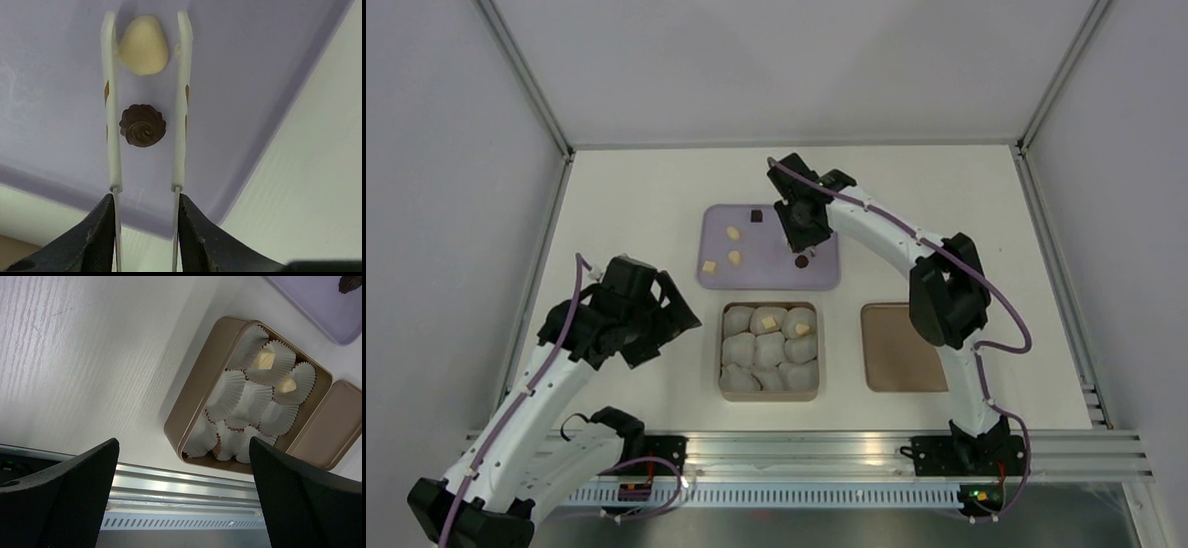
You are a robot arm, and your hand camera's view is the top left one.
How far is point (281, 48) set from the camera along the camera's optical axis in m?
0.214

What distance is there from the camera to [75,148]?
21.6cm

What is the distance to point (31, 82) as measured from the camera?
7.79 inches

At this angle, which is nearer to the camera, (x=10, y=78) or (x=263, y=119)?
(x=10, y=78)

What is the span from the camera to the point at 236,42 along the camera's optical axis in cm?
20.8

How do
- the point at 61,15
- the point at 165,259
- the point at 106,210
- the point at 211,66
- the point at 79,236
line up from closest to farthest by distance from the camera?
1. the point at 79,236
2. the point at 106,210
3. the point at 61,15
4. the point at 211,66
5. the point at 165,259

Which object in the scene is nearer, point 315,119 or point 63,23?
point 63,23

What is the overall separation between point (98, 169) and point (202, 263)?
15.8 cm

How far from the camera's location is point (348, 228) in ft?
0.893

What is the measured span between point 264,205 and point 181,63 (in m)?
0.126

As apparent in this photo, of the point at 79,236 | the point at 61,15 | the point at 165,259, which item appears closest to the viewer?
the point at 79,236

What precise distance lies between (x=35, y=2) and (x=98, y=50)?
0.044 m

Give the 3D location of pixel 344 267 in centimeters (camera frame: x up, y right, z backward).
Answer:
(-1.4, 1.7, -3.5)

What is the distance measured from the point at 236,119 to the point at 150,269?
140 mm

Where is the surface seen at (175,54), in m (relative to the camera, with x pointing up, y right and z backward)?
(0.050, -0.003, -0.205)

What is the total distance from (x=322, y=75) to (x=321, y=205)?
0.101 meters

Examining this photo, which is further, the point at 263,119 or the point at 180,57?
the point at 263,119

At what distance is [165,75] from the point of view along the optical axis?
20.9 cm

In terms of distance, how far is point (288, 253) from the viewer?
0.273 metres

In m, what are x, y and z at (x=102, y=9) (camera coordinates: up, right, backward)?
(0.074, -0.046, -0.191)

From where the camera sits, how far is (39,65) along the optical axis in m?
0.196

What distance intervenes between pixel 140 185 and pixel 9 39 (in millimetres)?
126

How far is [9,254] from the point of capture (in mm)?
219
